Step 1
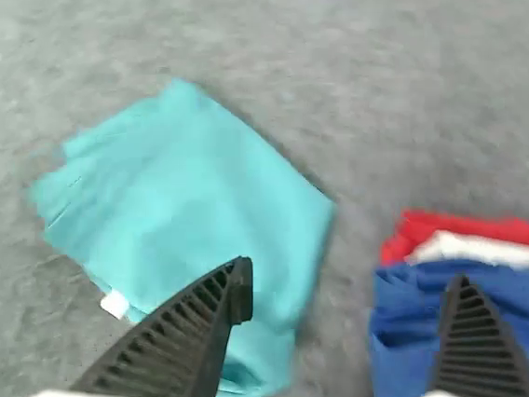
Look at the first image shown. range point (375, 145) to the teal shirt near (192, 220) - 5.6 in
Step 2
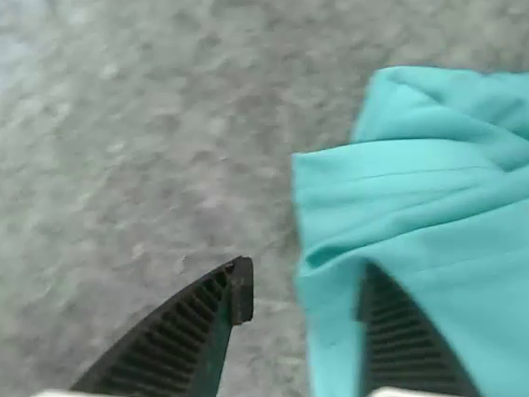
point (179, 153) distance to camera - 5.7 in
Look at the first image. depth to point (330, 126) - 12.0 in
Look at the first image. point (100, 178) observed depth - 11.4 in
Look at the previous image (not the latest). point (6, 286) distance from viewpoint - 11.6 in
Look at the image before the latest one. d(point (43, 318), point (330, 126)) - 9.4 in
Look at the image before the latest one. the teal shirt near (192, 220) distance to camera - 11.4 in
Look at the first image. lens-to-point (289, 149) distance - 11.9 in
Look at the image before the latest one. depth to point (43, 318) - 11.5 in
